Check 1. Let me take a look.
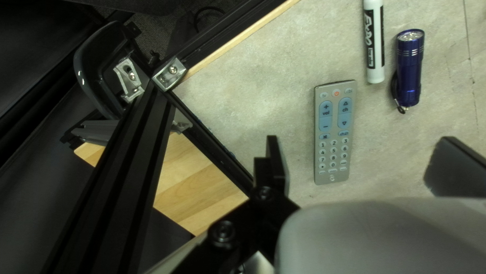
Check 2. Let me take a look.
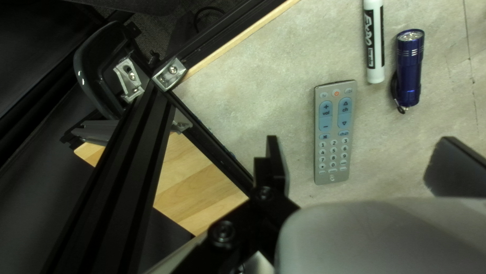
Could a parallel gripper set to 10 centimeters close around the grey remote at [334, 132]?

Yes.

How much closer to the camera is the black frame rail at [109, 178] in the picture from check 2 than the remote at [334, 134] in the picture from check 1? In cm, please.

16.9 centimeters.

